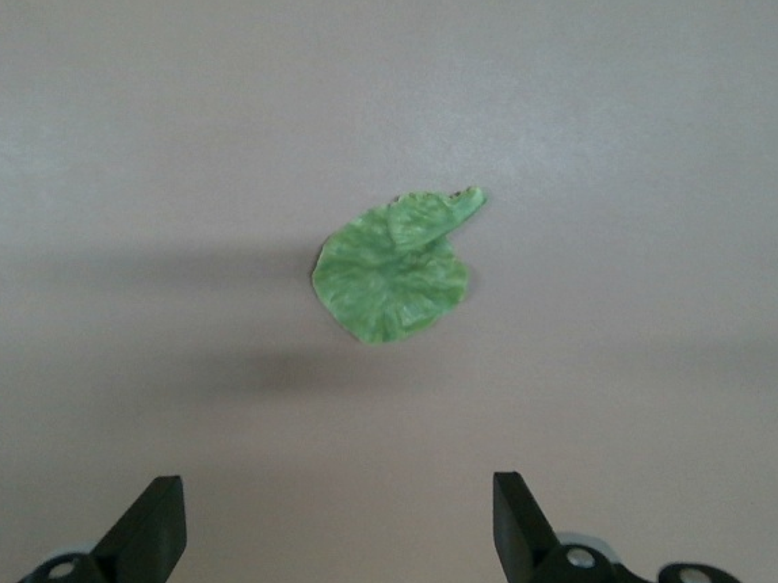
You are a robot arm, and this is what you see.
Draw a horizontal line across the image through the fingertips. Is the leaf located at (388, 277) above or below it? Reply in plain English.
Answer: In the image, the leaf located at (388, 277) is above the fingertips.
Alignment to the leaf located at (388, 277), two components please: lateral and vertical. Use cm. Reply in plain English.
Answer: 2.4 centimeters right and 4.0 centimeters up, then it's aligned.
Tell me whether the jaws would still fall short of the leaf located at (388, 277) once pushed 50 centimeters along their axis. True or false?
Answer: False
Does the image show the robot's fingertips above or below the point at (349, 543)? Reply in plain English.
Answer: In the image, the robot's fingertips are above the point at (349, 543).
